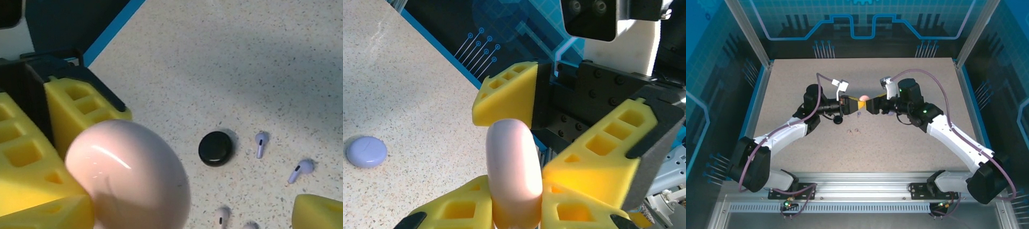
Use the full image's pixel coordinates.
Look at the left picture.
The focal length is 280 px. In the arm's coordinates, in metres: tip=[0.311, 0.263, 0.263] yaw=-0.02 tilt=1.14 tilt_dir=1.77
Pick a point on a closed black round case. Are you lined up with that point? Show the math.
Closed black round case: at (214, 148)
Going straight down, the gripper lands at: (192, 208)
Gap right in the image: about -0.077 m (as if seen from straight overhead; perspective puts the point's pixel right of the landing spot)
Gap up in the image: about 0.146 m
Image right, in the arm's axes = (cos(yaw), sin(yaw)) = (cos(-0.02), sin(-0.02)) = (1.000, -0.020)
Image up, in the arm's axes = (-sin(yaw), cos(yaw)) = (0.020, 1.000)
Move = gap right * image right + gap up * image up = -0.077 * (1.000, -0.020) + 0.146 * (0.020, 1.000) = (-0.074, 0.148) m
Goal = tip + move = (0.311, 0.263) + (-0.074, 0.148) = (0.237, 0.411) m
Distance to move = sqrt((-0.074)^2 + 0.148^2) = 0.165 m
Lined up (within 0.02 m)? 0.165 >= 0.02, so no
